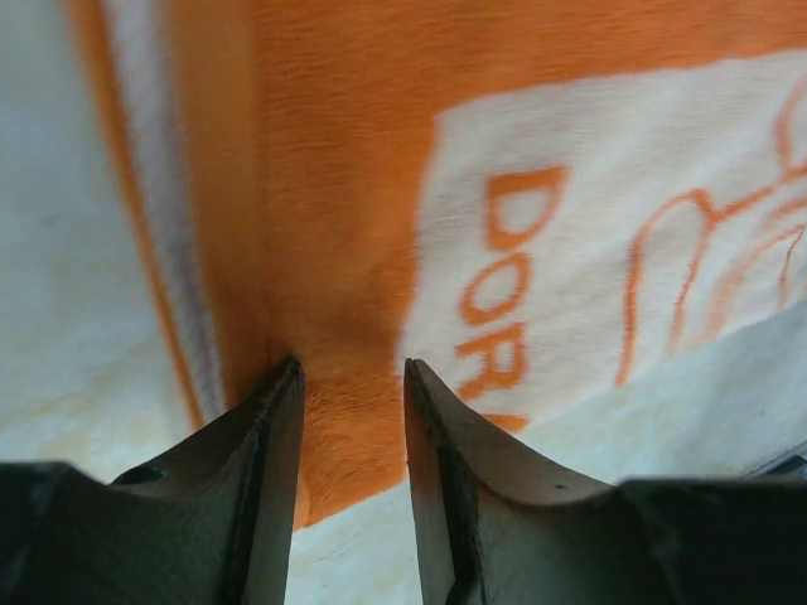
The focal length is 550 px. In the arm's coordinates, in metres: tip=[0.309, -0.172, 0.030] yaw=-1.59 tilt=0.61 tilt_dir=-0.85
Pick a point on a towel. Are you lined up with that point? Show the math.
Towel: pixel (518, 189)
Going straight down, the gripper lands at: (337, 357)
Offset right in the picture: about 0.057 m
Offset up in the picture: about 0.043 m
Picture right, in the arm's axes = (cos(yaw), sin(yaw)) = (cos(-1.59), sin(-1.59)) = (-0.019, -1.000)
Picture up, in the arm's axes = (-sin(yaw), cos(yaw)) = (1.000, -0.019)
Move = offset right * picture right + offset up * picture up = 0.057 * (-0.019, -1.000) + 0.043 * (1.000, -0.019) = (0.042, -0.058) m
Target = tip + move = (0.309, -0.172) + (0.042, -0.058) = (0.351, -0.230) m
Length of the move = sqrt(0.042^2 + (-0.058)^2) = 0.072 m
Lined up (within 0.02 m)? 0.072 >= 0.02, so no
